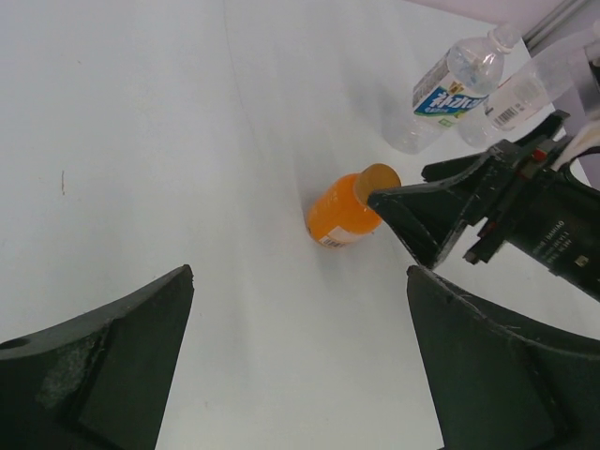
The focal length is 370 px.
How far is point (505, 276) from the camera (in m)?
0.52
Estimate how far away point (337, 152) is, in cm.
48.5
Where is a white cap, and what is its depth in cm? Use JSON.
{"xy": [504, 37], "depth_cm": 37.9}
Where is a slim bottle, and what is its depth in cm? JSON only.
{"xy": [467, 72], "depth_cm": 40.6}
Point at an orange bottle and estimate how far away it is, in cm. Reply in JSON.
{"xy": [340, 217], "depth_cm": 36.6}
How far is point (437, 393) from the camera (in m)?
0.12
